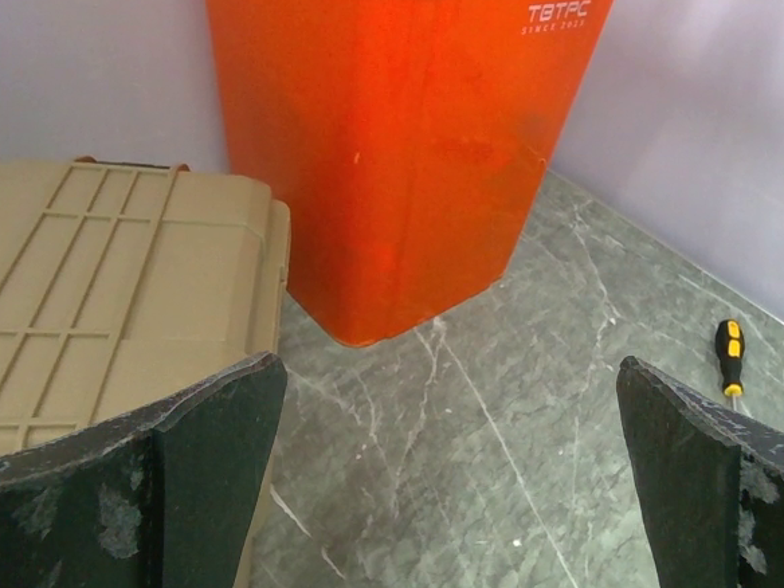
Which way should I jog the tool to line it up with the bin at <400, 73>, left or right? Left, judging by the image.
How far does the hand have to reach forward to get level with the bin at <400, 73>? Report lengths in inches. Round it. Something like 10 inches.
